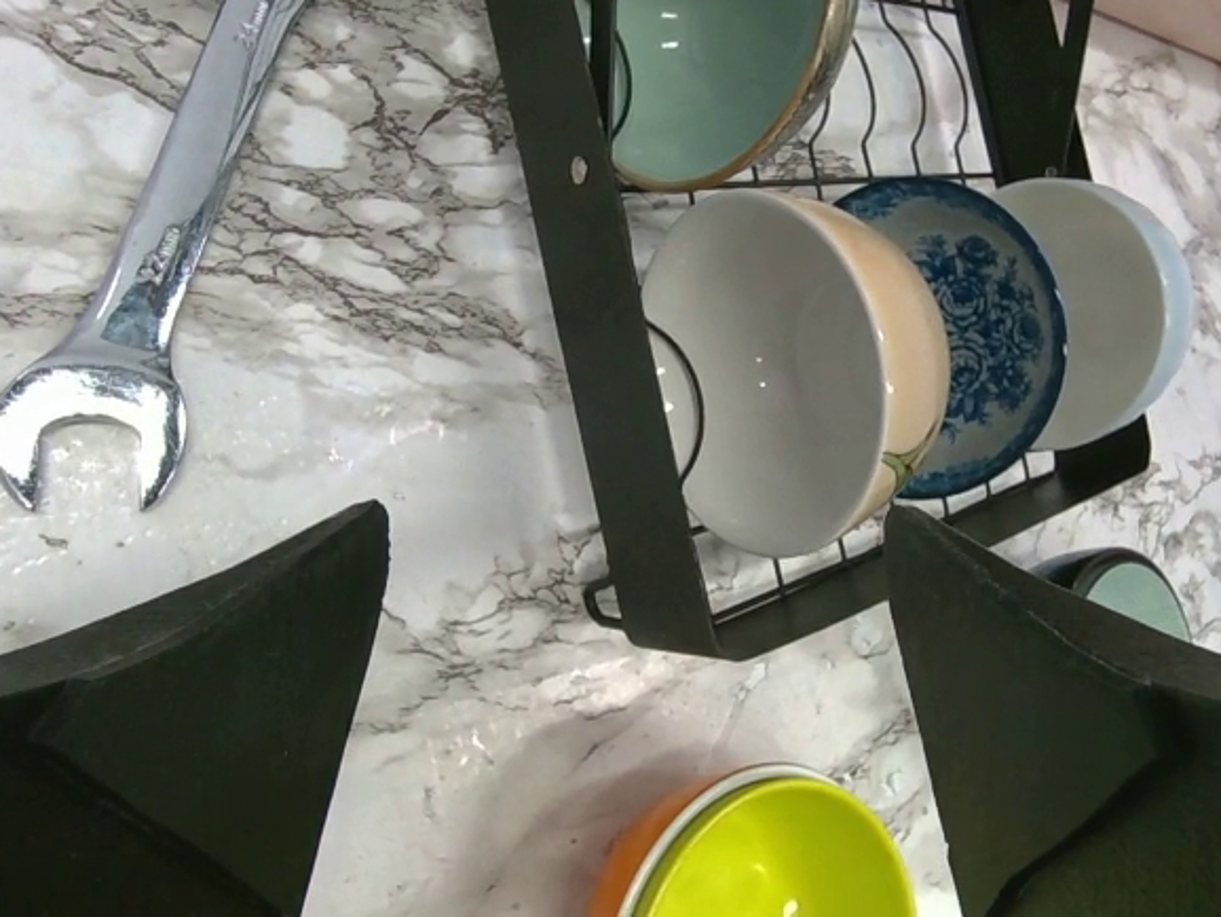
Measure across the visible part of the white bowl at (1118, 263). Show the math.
Real size ≈ 10.1 cm
Opposite edges: (1083, 181), (1124, 425)
Size in pixels = √((1124 - 1083)² + (425 - 181)²) = 247 px
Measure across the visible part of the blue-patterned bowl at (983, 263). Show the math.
Real size ≈ 10.9 cm
Opposite edges: (933, 180), (997, 473)
Size in pixels = √((997 - 933)² + (473 - 180)²) = 300 px
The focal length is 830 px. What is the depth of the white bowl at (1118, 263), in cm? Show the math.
Depth = focal length · real size / size in pixels = 830 · 10.1 / 247 = 33.9 cm
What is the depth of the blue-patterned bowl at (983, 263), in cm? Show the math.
Depth = focal length · real size / size in pixels = 830 · 10.9 / 300 = 30.2 cm
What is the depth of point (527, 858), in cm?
27.5
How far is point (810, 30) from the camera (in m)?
0.249
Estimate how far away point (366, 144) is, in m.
0.275
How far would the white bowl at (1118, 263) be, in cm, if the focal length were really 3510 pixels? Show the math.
Depth = focal length · real size / size in pixels = 3510 · 10.1 / 247 = 143.5 cm
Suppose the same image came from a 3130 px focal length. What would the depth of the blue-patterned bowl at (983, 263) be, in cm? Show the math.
Depth = focal length · real size / size in pixels = 3130 · 10.9 / 300 = 113.7 cm
